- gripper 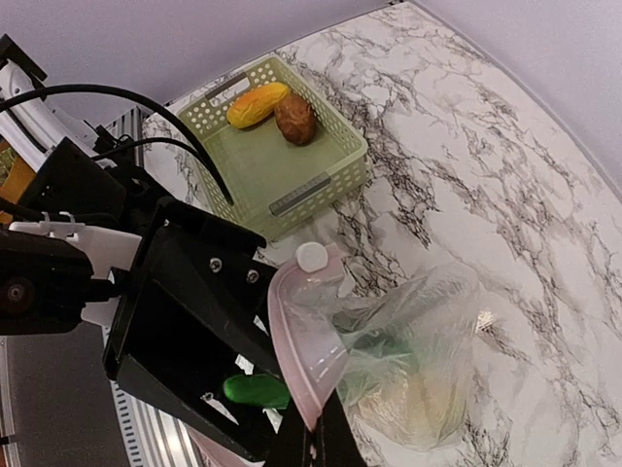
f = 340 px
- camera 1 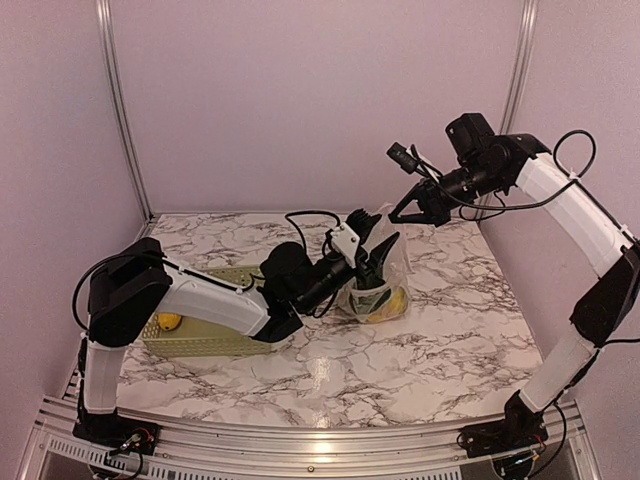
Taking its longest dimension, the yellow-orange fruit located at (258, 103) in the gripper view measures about 12.0 cm.
